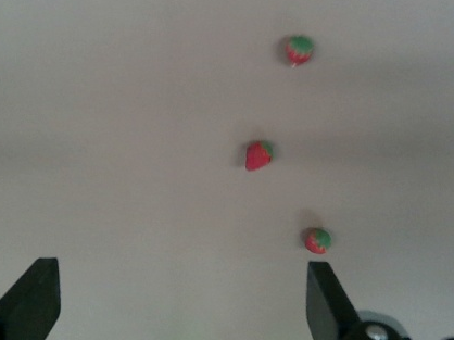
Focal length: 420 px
<question>Along the hand's own axes, what displacement gets it to the strawberry seen at (300, 46) (centimeters)?</question>
<answer>11.0 centimetres right, 10.1 centimetres up and 32.3 centimetres forward</answer>
